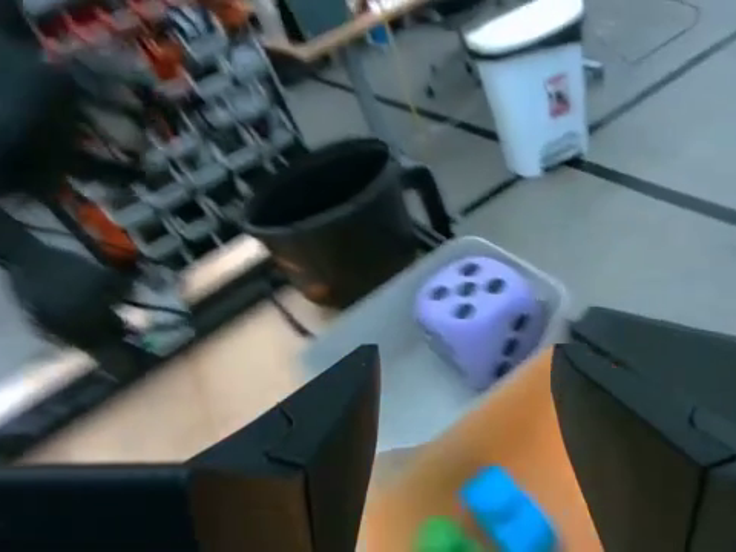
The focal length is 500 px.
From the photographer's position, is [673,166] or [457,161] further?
[457,161]

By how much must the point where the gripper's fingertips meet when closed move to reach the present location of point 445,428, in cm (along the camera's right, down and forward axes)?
(3.0, 8.2, 21.5)

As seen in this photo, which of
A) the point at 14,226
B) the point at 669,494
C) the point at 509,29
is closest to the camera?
the point at 669,494

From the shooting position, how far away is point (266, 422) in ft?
0.230

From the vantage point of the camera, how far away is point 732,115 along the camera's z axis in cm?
180.4

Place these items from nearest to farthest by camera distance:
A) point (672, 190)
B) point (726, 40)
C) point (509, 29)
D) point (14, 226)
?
point (14, 226), point (672, 190), point (509, 29), point (726, 40)

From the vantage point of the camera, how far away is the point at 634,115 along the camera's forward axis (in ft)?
6.737

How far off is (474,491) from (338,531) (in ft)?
0.819

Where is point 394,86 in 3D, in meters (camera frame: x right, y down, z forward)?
(0.186, -1.258, 3.282)

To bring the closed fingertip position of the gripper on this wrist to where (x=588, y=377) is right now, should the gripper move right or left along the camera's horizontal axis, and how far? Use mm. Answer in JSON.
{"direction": "right", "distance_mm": 17}

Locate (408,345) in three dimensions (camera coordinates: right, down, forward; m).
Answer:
(0.039, 0.065, 0.464)

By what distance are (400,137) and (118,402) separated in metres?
2.394

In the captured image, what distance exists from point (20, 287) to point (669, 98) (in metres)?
2.395

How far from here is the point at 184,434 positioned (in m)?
0.515

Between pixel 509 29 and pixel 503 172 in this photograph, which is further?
pixel 503 172

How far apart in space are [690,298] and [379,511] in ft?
4.383

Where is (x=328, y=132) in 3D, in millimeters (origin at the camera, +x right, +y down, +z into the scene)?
(-234, -897, 3135)

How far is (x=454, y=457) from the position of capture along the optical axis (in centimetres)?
33.0

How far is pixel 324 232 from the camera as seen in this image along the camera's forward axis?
0.455 meters

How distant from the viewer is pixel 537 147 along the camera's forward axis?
75.50 inches

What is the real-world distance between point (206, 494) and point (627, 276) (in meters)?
1.619

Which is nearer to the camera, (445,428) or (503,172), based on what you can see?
(445,428)

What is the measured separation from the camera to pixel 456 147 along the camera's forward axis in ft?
7.978

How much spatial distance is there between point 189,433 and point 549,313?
373mm

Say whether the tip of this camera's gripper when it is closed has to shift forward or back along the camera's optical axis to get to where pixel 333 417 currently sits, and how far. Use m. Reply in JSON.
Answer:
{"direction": "back", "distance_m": 0.036}

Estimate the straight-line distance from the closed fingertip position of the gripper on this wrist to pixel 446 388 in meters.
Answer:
0.330

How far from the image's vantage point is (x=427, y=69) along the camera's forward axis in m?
3.296
